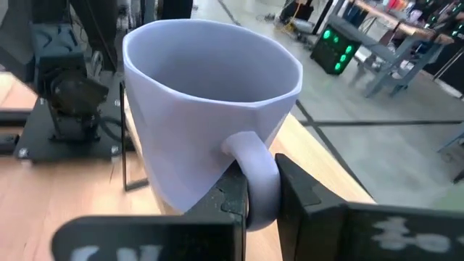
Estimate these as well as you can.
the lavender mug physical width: 9.4 cm
